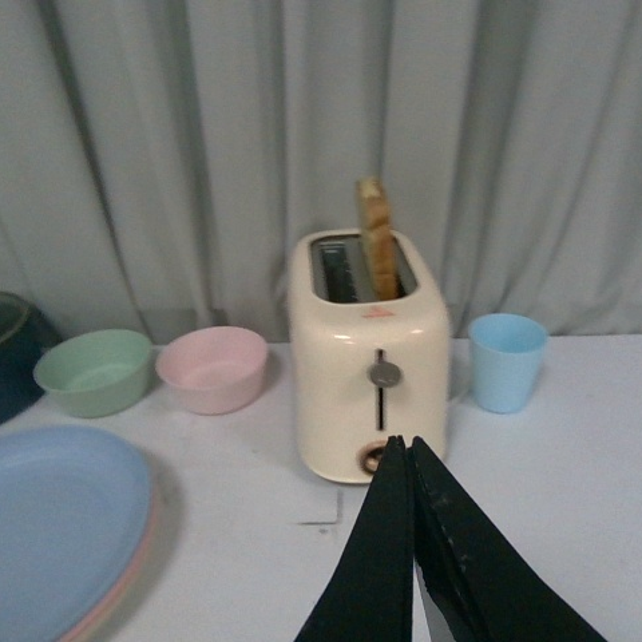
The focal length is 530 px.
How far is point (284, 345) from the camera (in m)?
0.67
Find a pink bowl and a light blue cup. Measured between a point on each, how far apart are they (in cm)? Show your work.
Pink bowl: at (213, 367), depth: about 62.5 cm
Light blue cup: at (507, 341), depth: about 56.7 cm
Gap across the image: about 32.8 cm
Depth gap = 62.5 - 56.7 = 5.8 cm
Total distance = sqrt(gap across the image^2 + depth gap^2) = sqrt(32.8^2 + 5.8^2) = 33.3 cm
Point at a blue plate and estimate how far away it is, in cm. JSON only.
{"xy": [28, 522], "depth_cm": 44.0}
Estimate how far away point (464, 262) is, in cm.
60.3
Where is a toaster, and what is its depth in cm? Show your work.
Location: (371, 357)
Edges: (293, 359), (449, 349)
Size in pixels = sqrt((449 - 293)^2 + (359 - 349)^2) = 156 px
Real size: about 12.4 cm
Depth = focal length * real size / size in pixels = 530 * 12.4 / 156 = 42.1 cm
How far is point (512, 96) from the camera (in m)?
0.50
